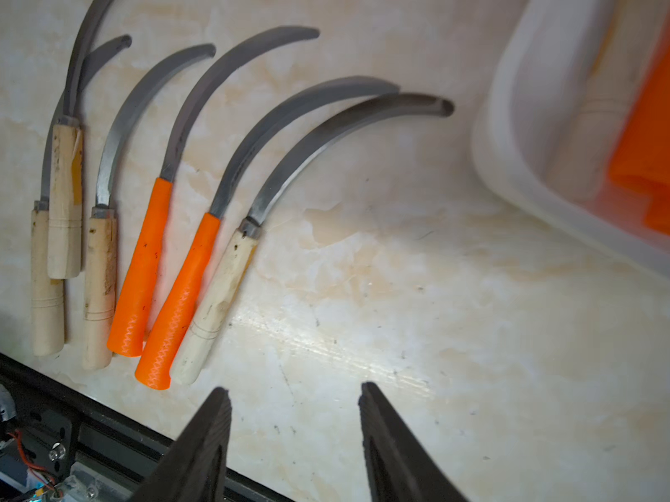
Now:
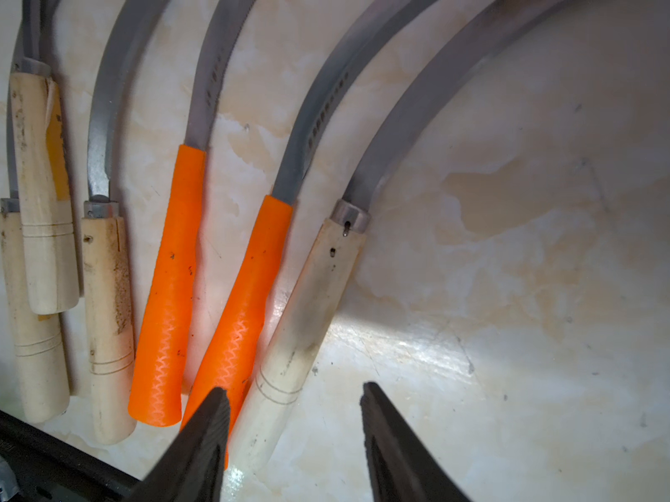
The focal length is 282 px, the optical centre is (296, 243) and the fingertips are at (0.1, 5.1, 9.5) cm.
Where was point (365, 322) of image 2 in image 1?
[260, 293]
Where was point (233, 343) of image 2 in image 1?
[179, 303]
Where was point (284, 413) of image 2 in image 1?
[205, 345]
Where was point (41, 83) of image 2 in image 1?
[73, 131]
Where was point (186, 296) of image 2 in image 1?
[152, 272]
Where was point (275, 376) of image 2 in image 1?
[200, 320]
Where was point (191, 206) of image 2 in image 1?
[160, 215]
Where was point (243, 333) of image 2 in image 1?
[186, 296]
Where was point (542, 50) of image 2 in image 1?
[351, 149]
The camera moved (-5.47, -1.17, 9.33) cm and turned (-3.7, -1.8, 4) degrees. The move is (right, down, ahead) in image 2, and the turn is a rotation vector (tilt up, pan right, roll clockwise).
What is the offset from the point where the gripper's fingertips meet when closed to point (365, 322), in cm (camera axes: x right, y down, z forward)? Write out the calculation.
Match in image 1: (260, 293)
Lens distortion: small
Corrected for the turn = (260, 293) rotated by (3.7, 1.8, -4) degrees = (272, 276)
Parallax in x = 272 - 365 = -93 px
Pixels from centre = 272 - 296 = -24 px
Depth = (focal length * move right - pixels from centre * move ahead) / parallax = (282 * (-5.47) - (-24) * 9.33) / (-93) = (-1542.54 - (-223.92)) / (-93) = -1318.62 / (-93) = 14.2 cm
Right of the camera ~ 3.5 cm
Down from the camera ~ 3.7 cm
From the fingertips = (right, down, depth) - fingertips = (3.5, 3.7, 14.2) - (0.1, 5.1, 9.5) = (3.4, -1.4, 4.7) cm
Would the fingertips close on that exact spot? no
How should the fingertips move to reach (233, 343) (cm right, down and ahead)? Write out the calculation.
Match in image 1: (179, 303)
Lens distortion: small
Corrected for the turn = (179, 303) rotated by (3.7, 1.8, -4) degrees = (194, 291)
Parallax in y = 291 - 343 = -52 px
Pixels from centre = 291 - 243 = 48 px
Depth = (focal length * move down - pixels from centre * move ahead) / parallax = (282 * (-1.17) - 48 * 9.33) / (-52) = (-329.94 - 447.84) / (-52) = -777.78 / (-52) = 15.0 cm
Right of the camera ~ -3.4 cm
Down from the camera ~ 5.0 cm
From the fingertips = (right, down, depth) - fingertips = (-3.4, 5.0, 15.0) - (0.1, 5.1, 9.5) = (-3.5, -0.1, 5.5) cm
Would the fingertips close on that exact spot? no
